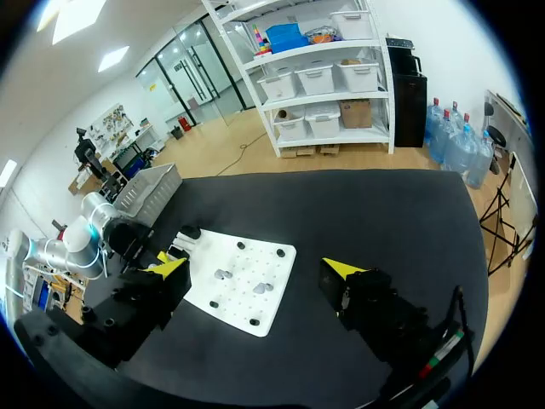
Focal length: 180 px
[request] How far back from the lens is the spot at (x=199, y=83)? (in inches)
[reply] 126.0
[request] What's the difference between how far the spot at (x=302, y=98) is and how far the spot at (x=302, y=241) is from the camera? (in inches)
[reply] 38.0
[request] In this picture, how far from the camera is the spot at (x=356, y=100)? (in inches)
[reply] 48.2
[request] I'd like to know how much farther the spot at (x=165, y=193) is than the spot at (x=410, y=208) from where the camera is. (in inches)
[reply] 12.2
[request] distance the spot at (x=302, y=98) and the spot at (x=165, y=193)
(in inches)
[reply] 49.1
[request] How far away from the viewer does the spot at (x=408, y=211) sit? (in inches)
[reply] 9.5
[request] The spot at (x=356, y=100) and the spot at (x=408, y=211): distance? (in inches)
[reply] 55.9
